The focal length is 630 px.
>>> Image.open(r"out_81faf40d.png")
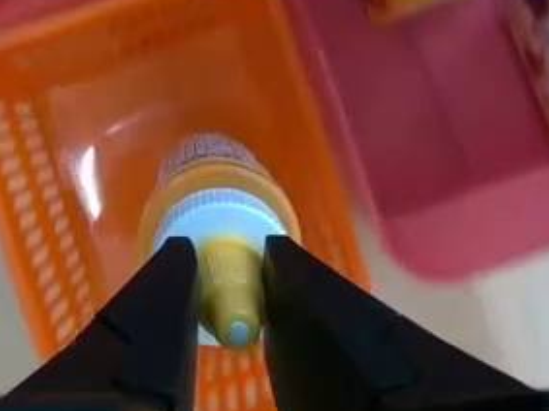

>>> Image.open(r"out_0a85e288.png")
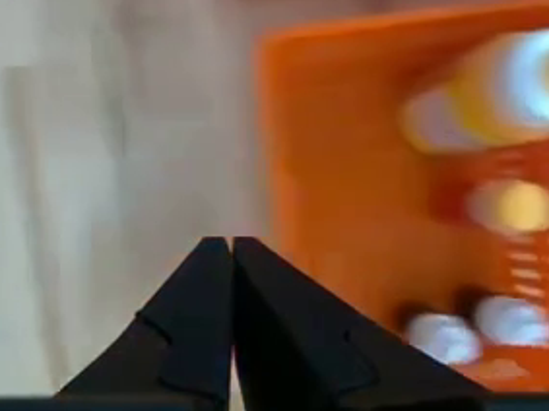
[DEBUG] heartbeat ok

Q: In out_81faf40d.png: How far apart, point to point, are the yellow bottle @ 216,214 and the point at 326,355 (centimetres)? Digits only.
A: 4.1
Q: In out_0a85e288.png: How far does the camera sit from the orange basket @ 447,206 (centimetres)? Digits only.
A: 28.6
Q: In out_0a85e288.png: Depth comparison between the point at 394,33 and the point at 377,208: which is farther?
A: point at 377,208
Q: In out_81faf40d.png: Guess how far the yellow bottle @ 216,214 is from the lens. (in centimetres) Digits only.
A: 11.0
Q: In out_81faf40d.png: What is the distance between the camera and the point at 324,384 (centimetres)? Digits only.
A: 7.8
